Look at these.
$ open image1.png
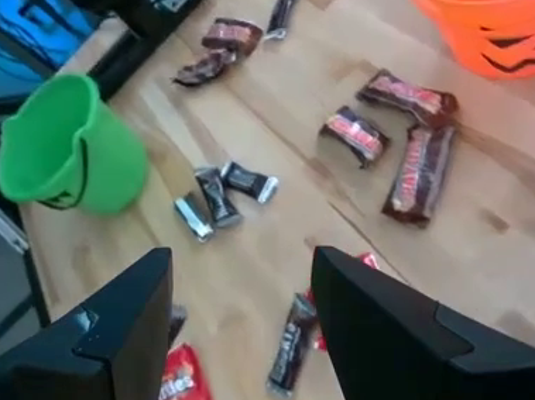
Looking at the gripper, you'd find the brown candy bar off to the right in this shot.
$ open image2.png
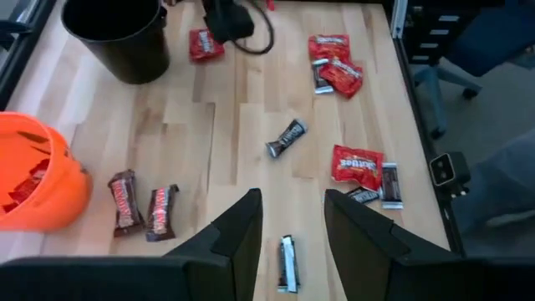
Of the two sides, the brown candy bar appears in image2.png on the left.
